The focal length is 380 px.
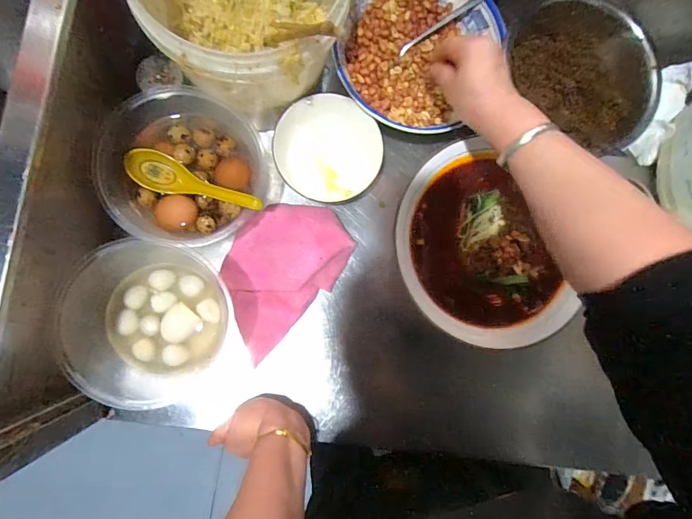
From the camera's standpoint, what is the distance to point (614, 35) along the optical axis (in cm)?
49.5

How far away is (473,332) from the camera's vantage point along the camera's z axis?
43.5 cm

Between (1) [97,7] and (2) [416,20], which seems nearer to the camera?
(1) [97,7]

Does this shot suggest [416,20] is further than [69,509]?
No

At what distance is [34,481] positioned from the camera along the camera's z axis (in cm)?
106.8

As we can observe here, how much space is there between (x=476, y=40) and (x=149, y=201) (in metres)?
0.38

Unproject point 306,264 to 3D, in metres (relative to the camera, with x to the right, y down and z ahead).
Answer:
(-0.049, 0.007, 0.482)

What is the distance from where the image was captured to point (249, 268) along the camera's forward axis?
47.5cm

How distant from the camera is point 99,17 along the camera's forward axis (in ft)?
1.21

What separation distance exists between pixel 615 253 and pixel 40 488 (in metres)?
1.48

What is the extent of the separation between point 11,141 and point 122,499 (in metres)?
1.36

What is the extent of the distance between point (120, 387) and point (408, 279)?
1.169ft

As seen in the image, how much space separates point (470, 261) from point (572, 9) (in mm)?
350

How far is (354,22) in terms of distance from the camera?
0.48m

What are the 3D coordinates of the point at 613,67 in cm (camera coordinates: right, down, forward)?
(34.7, -24.9, 50.8)

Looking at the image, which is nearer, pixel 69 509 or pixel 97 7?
pixel 97 7

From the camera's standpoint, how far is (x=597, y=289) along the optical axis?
0.892 feet

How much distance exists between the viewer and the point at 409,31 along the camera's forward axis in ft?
1.59

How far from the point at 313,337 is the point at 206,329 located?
19.7 cm

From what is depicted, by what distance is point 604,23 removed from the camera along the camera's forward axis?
493 millimetres

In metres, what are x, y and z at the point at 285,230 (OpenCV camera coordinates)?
(-0.075, -0.035, 0.475)

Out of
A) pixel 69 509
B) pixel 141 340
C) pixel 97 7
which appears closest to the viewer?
pixel 97 7

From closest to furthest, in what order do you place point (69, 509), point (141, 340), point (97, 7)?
point (97, 7) → point (141, 340) → point (69, 509)
